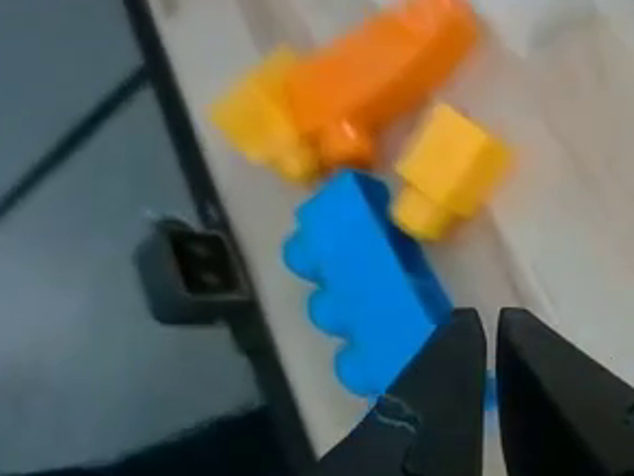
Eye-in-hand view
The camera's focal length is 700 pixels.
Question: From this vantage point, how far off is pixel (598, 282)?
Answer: The camera is 283 mm from pixel (598, 282).

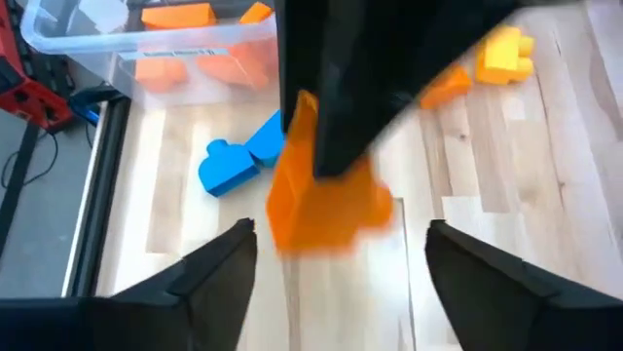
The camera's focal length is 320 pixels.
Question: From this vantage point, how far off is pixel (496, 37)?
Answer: The camera is 384 mm from pixel (496, 37).

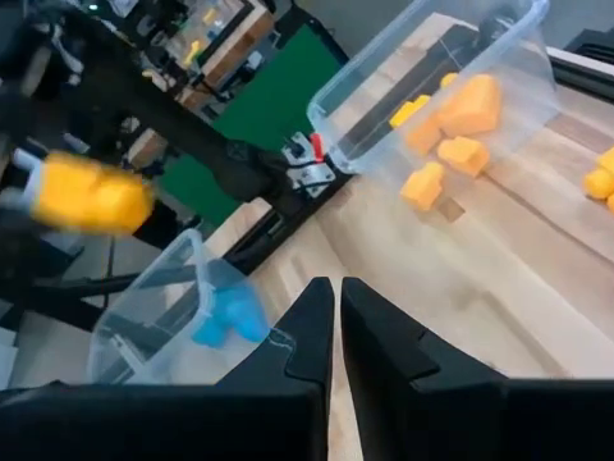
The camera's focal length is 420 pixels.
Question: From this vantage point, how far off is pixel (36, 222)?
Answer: The camera is 255 mm from pixel (36, 222).

